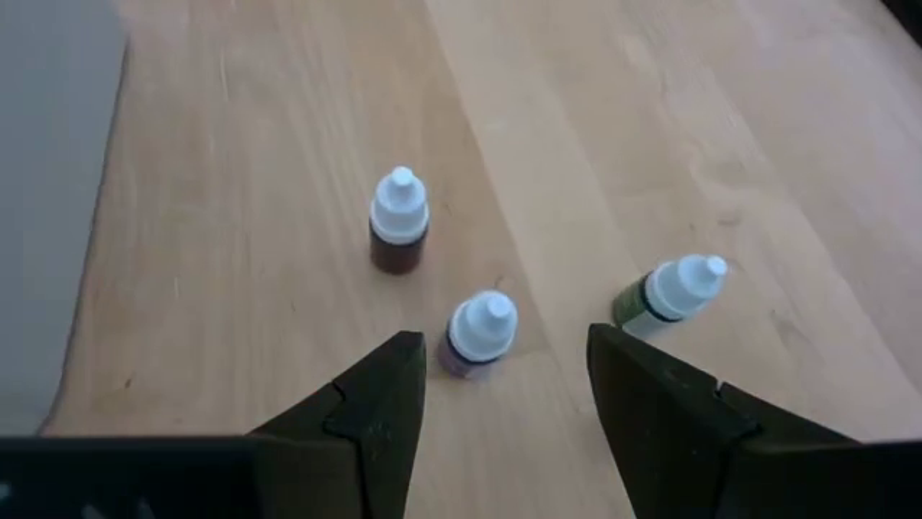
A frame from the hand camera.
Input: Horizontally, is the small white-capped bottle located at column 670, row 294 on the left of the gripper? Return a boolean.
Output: false
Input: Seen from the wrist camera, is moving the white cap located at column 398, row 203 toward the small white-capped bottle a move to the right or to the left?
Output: right
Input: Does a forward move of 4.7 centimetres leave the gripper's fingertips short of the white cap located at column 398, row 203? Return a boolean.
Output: false
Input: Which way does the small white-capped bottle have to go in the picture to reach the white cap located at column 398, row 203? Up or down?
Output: up
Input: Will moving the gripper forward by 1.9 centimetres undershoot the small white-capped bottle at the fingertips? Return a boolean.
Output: true
